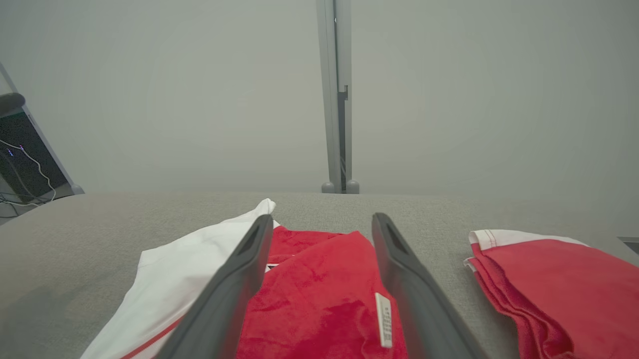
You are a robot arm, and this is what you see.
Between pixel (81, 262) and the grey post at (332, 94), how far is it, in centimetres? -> approx. 57.2 cm
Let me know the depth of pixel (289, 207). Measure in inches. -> approx. 15.7 in
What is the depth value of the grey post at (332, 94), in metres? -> approx. 0.616 m
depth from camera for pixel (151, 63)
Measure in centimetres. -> approx. 63.9 cm
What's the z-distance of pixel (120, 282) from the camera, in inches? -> approx. 10.8 in
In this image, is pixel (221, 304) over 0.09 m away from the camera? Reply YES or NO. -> NO
